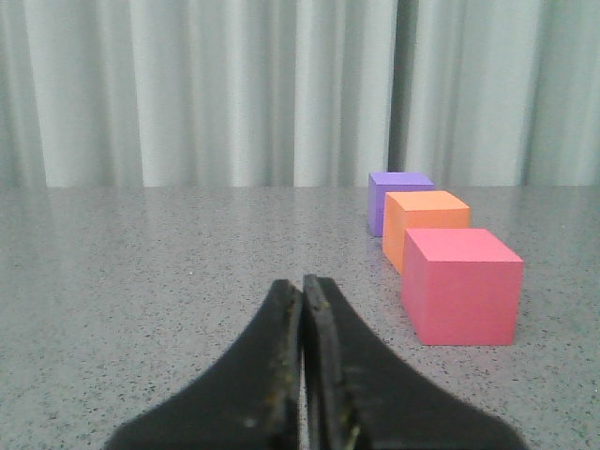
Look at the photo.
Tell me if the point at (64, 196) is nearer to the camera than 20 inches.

no

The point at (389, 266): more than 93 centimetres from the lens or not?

no

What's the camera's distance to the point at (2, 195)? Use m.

0.656 metres

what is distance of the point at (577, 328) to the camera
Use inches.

12.7 inches

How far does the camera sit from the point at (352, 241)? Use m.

0.483 metres

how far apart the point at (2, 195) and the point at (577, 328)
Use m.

0.706 metres

